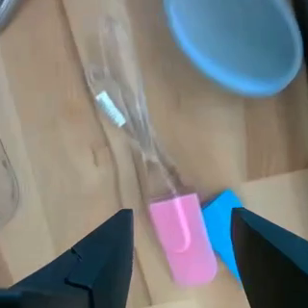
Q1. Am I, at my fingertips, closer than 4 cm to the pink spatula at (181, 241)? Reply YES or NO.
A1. NO

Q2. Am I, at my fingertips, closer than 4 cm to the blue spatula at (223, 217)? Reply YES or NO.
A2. NO

